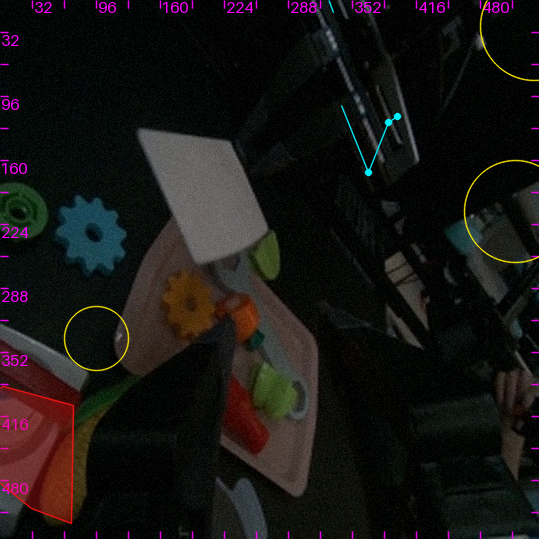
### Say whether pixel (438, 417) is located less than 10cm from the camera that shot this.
Yes.

